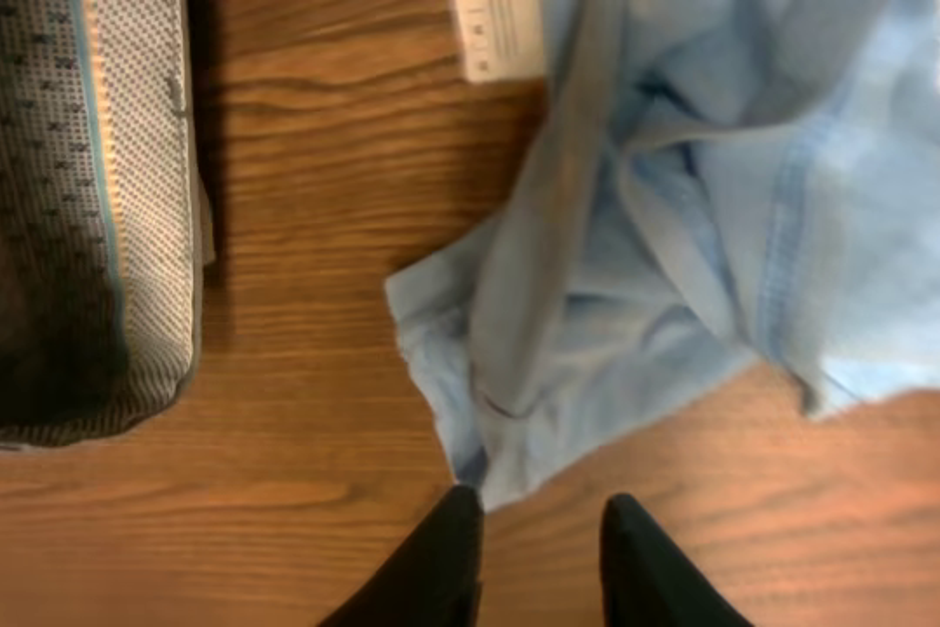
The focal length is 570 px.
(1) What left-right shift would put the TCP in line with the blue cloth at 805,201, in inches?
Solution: 2.7 in right.
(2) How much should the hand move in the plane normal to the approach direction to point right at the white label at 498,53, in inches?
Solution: 0.5 in left, then 2.7 in up.
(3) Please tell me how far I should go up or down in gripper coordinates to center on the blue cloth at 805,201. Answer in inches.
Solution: 1.3 in up.
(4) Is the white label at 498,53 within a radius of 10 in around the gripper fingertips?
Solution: Yes.
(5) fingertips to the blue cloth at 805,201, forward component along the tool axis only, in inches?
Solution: About 3.0 in.
